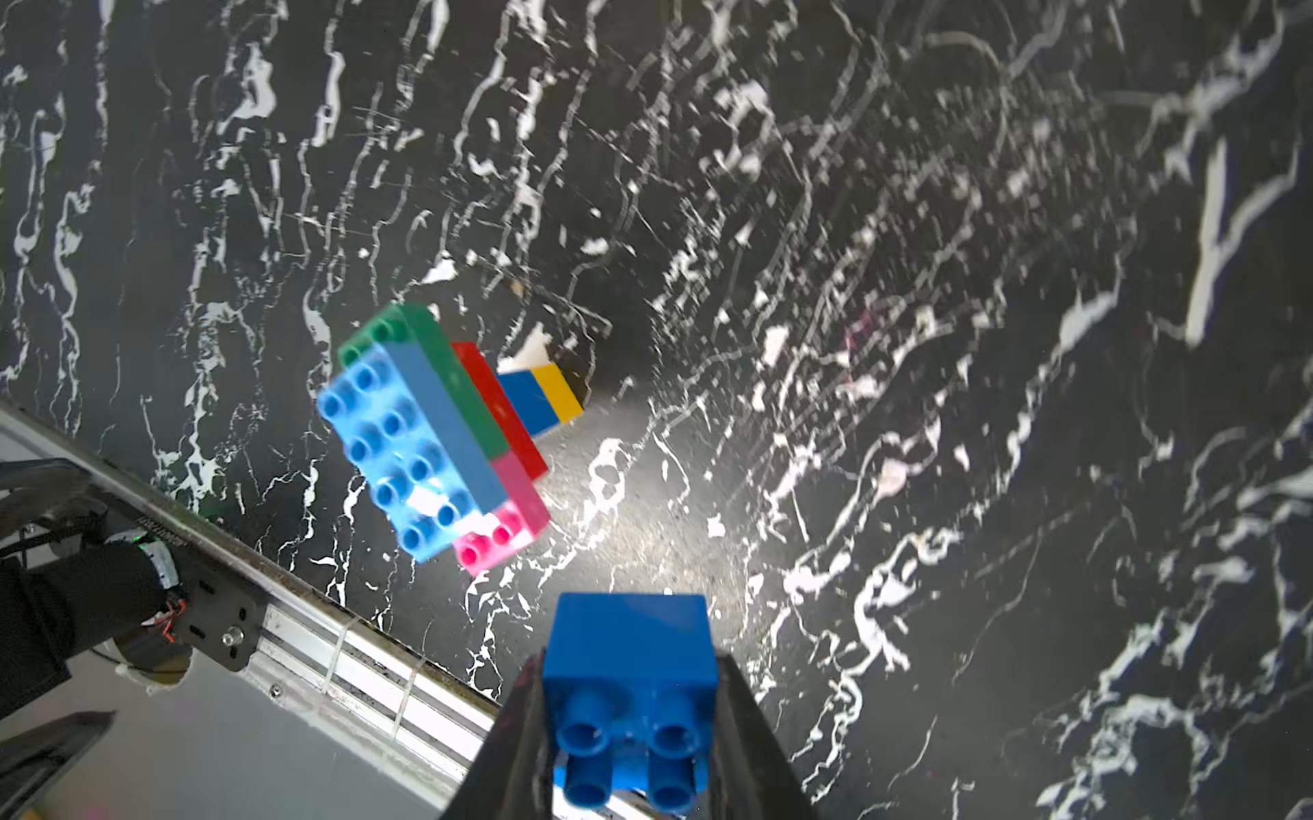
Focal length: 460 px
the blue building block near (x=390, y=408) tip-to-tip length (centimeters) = 6.2
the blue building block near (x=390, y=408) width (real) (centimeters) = 3.6
